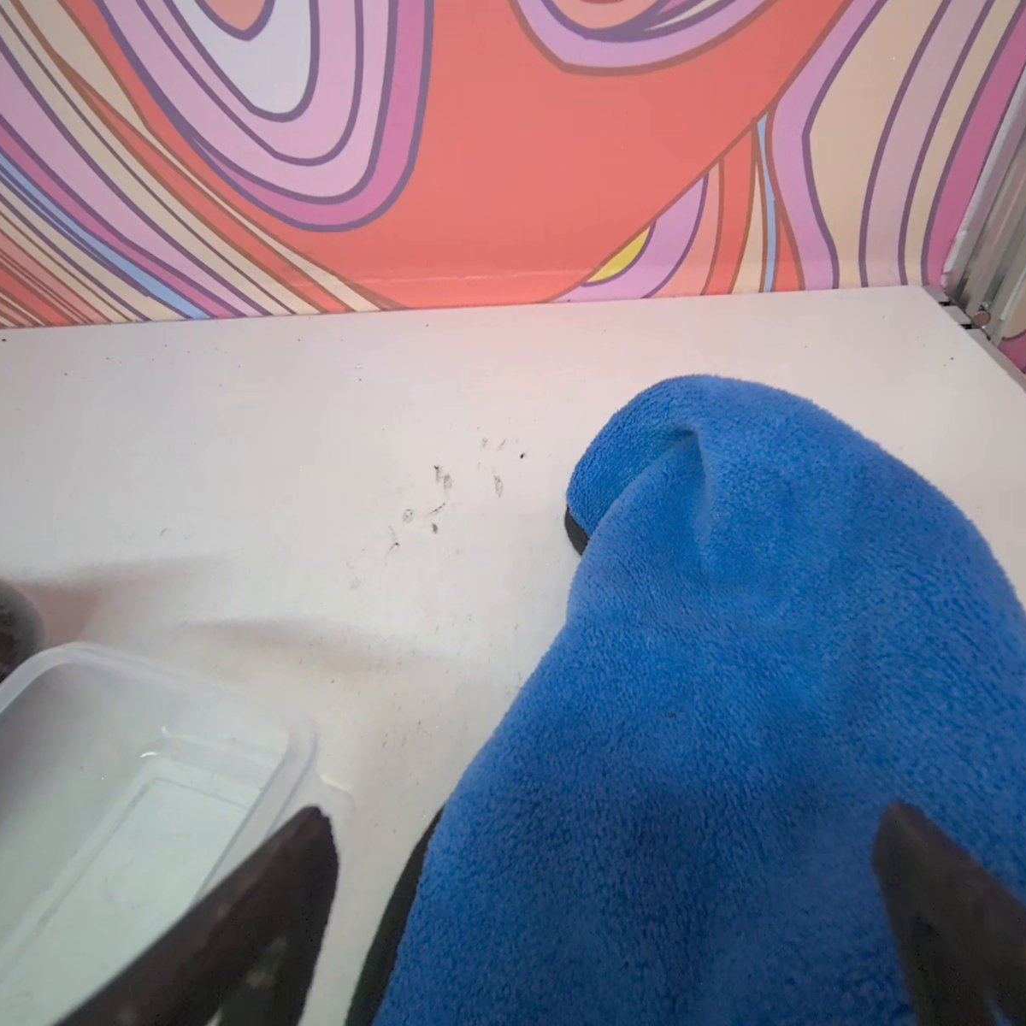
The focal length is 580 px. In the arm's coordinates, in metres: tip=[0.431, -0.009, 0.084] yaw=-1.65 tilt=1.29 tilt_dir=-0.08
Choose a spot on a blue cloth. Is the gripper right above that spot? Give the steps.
Blue cloth: pixel (765, 624)
Where the gripper would land: (600, 925)
Gap right in the picture ≈ 0.045 m
Gap up in the picture ≈ 0.064 m
Picture right, in the arm's axes = (cos(yaw), sin(yaw)) = (cos(-1.65), sin(-1.65)) = (-0.079, -0.997)
Picture up, in the arm's axes = (-sin(yaw), cos(yaw)) = (0.997, -0.079)
Move = gap right · picture right + gap up · picture up = 0.045 · (-0.079, -0.997) + 0.064 · (0.997, -0.079) = (0.060, -0.050) m
Goal = tip + move = (0.431, -0.009) + (0.060, -0.050) = (0.491, -0.059) m
Distance to move = √(0.060² + (-0.050)²) = 0.078 m
Lined up (within 0.02 m)? 0.078 ≥ 0.02, so no
